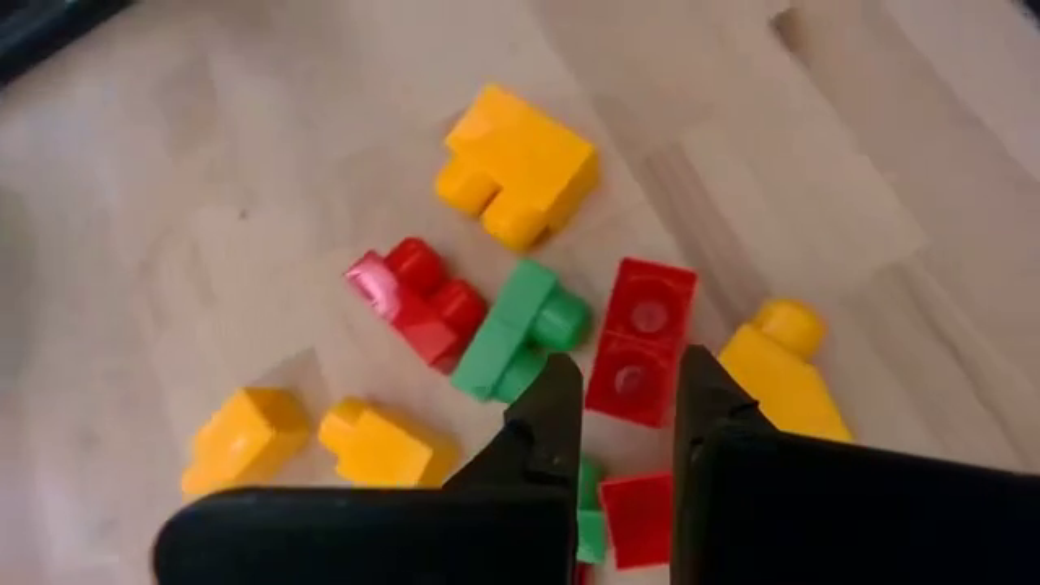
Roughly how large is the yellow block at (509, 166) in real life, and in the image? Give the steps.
Actual size ≈ 6.9 cm
Edge pixels: (455, 128), (573, 212)
Size in pixels = √((573 − 455)² + (212 − 128)²) = 145 px
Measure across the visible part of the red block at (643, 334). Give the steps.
Actual size ≈ 6.2 cm
Edge pixels: (623, 418), (661, 265)
Size in pixels = √((661 − 623)² + (418 − 265)²) = 158 px
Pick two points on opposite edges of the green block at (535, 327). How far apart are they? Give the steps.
Actual size ≈ 5.5 cm
Edge pixels: (493, 399), (559, 287)
Size in pixels = √((559 − 493)² + (399 − 287)²) = 130 px
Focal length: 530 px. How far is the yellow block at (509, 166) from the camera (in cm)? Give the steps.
Depth = focal length × actual size ÷ size in pixels = 530 × 6.9 ÷ 145 = 25.2 cm
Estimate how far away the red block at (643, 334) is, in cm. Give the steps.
Depth = focal length × actual size ÷ size in pixels = 530 × 6.2 ÷ 158 = 20.8 cm
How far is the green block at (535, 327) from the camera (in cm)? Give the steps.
Depth = focal length × actual size ÷ size in pixels = 530 × 5.5 ÷ 130 = 22.4 cm
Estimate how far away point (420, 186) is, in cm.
28.2
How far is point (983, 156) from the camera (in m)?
0.225
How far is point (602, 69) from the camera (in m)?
0.273
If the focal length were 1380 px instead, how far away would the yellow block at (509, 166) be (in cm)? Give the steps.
Depth = focal length × actual size ÷ size in pixels = 1380 × 6.9 ÷ 145 = 65.7 cm
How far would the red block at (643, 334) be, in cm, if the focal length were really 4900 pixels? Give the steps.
Depth = focal length × actual size ÷ size in pixels = 4900 × 6.2 ÷ 158 = 192.3 cm
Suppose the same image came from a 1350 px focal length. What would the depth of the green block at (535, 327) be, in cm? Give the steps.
Depth = focal length × actual size ÷ size in pixels = 1350 × 5.5 ÷ 130 = 57.1 cm
